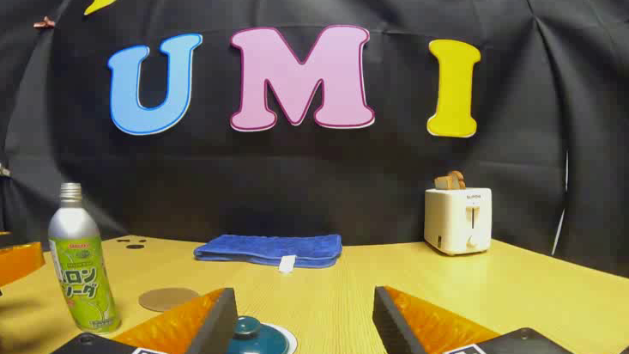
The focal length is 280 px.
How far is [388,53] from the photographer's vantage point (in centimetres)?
68.6

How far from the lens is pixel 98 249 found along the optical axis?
0.219 m

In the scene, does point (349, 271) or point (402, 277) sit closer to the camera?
point (402, 277)

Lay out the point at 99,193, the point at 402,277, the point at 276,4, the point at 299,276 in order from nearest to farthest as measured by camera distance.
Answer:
1. the point at 402,277
2. the point at 299,276
3. the point at 276,4
4. the point at 99,193

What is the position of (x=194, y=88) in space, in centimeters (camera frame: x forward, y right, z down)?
(70.6, -34.6, -28.9)

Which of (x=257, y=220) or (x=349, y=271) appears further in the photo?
(x=257, y=220)

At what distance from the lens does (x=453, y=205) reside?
57.9cm

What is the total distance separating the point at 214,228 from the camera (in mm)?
790

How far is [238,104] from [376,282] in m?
0.610

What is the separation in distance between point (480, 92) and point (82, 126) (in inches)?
51.49

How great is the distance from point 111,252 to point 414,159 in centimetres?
92.0

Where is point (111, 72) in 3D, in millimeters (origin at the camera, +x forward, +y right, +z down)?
(670, -674, -395)

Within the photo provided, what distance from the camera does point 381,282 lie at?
0.477 m

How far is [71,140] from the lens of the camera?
70.6 cm

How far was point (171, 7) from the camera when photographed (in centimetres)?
64.4

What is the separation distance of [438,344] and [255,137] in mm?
720

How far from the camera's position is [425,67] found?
684mm

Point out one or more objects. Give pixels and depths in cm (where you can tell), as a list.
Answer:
- dark teal teacup (257,351): 16.8 cm
- round brown coaster (168,299): 36.5 cm
- bottle (82,270): 19.1 cm
- folded blue towel (269,248): 68.4 cm
- white toaster (457,220): 56.7 cm
- table (524,287)
